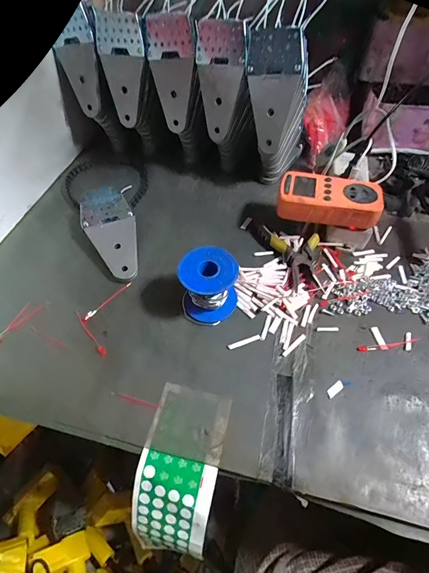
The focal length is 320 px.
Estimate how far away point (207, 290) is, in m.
0.33
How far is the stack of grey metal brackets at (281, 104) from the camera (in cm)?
46.3
